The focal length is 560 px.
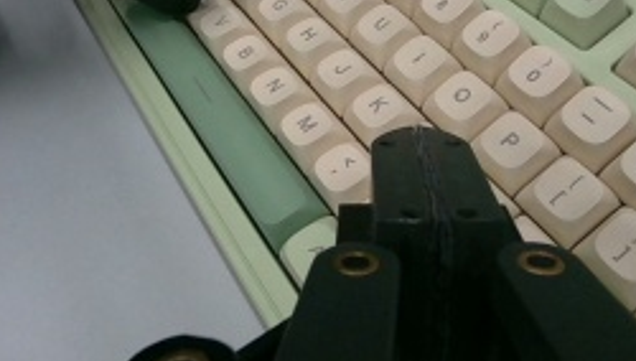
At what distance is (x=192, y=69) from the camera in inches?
7.15

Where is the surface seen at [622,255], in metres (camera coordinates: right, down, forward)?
(0.067, 0.017, 0.117)

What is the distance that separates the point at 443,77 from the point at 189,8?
0.092m

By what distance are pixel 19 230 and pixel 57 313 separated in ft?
0.130

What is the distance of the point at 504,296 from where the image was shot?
0.208 feet

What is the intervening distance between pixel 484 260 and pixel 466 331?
0.034 feet

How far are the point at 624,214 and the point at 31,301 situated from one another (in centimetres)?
17.8

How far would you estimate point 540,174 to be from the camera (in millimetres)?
132

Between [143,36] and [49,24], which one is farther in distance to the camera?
[49,24]

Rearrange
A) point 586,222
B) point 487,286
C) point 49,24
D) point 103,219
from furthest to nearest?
point 49,24 > point 103,219 > point 586,222 > point 487,286

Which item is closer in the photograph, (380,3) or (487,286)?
(487,286)

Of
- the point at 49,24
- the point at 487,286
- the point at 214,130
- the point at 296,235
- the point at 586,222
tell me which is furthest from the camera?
the point at 49,24

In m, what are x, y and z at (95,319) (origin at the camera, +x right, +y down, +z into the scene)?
(-0.068, 0.042, 0.180)

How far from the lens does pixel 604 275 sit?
0.119 metres

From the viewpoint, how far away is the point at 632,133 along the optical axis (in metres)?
0.128

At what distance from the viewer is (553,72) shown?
0.455ft

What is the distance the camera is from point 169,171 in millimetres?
201

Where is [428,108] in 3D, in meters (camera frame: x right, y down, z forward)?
(0.031, -0.020, 0.152)

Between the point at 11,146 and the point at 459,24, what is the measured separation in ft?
0.587

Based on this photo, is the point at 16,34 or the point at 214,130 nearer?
the point at 214,130

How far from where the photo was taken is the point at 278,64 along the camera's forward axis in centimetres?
17.6

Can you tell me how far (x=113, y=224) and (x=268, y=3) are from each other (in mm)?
92

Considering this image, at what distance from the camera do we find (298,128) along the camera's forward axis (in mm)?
159
